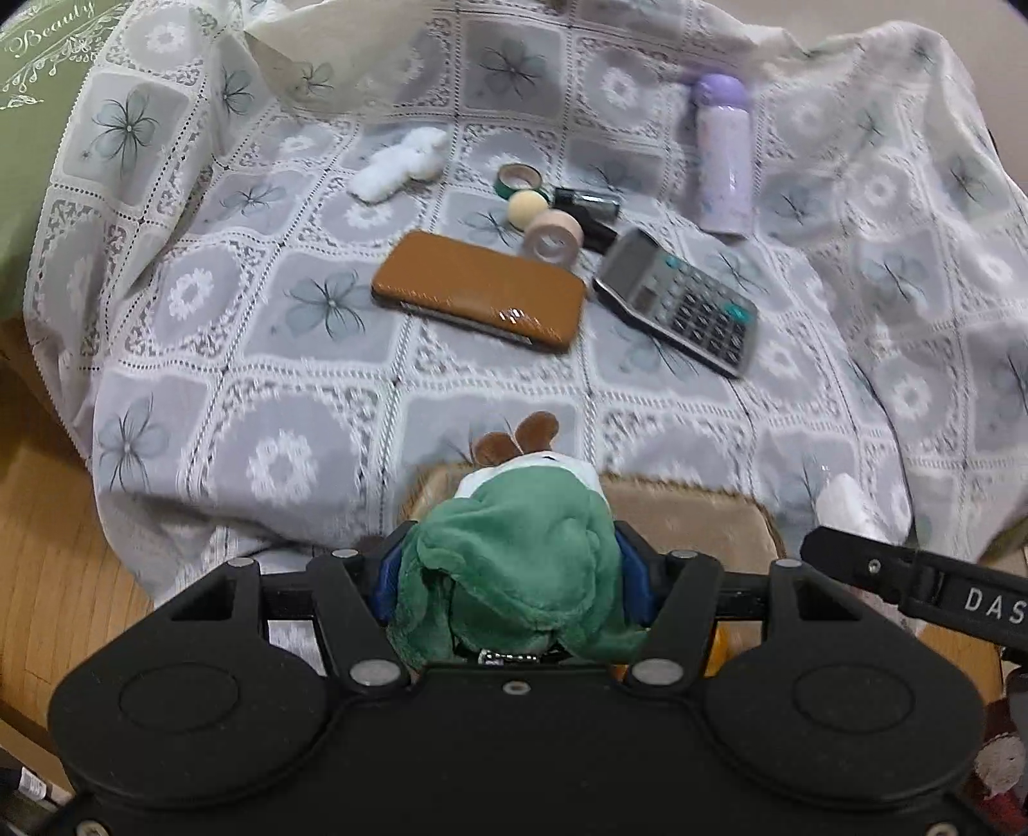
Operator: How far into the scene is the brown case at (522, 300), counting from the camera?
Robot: 33.2 centimeters
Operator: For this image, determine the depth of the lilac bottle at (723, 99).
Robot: 39.7 centimeters
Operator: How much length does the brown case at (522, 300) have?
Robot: 14.9 centimeters
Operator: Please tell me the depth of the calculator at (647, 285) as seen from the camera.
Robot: 37.9 centimeters
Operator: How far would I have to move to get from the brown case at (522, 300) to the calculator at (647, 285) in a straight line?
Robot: 11.8 centimeters
